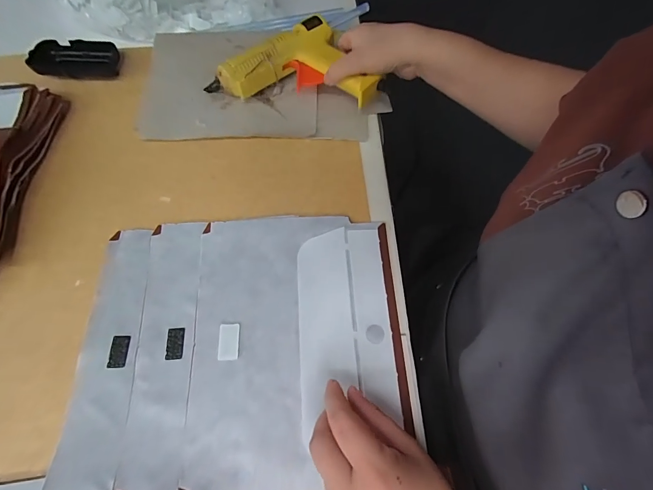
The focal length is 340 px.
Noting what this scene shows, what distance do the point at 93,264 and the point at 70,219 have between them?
0.067m

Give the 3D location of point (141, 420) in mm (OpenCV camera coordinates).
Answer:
(-164, 154, 305)

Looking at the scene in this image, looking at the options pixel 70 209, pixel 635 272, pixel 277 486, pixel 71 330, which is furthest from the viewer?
pixel 70 209

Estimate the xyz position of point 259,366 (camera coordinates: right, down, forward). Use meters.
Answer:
(-0.062, 0.112, 0.318)

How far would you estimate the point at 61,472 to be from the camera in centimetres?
28.9

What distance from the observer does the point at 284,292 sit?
34.4 cm

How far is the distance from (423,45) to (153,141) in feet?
1.096

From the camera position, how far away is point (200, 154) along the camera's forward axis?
16.15 inches

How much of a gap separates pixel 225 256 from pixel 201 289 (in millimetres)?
41

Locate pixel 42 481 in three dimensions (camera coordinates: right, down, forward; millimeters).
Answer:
(-235, 195, 287)

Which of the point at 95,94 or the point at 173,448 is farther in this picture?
the point at 95,94

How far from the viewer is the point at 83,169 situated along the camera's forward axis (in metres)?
0.401

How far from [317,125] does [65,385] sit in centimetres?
37.7

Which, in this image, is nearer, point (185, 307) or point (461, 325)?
point (461, 325)

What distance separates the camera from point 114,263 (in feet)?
1.178

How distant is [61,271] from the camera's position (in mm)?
360

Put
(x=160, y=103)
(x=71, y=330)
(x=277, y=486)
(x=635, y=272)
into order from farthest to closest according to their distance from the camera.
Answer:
(x=160, y=103)
(x=71, y=330)
(x=277, y=486)
(x=635, y=272)

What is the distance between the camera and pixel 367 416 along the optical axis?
0.261m

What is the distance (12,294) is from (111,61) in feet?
1.048

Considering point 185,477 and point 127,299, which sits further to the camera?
point 127,299

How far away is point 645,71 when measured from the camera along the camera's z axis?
196 millimetres

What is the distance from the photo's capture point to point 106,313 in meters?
0.342

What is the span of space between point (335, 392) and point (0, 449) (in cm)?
29.6
